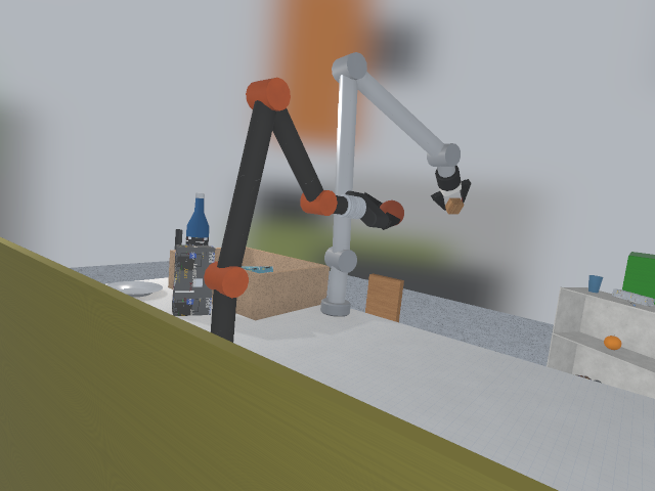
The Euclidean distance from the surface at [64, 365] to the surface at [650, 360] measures 251.1 centimetres.
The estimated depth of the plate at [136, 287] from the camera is 124.4 centimetres.
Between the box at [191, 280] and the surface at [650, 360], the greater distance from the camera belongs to the surface at [650, 360].
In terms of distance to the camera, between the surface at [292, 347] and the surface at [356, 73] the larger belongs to the surface at [356, 73].
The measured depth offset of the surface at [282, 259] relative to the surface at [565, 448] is 77.3 centimetres.
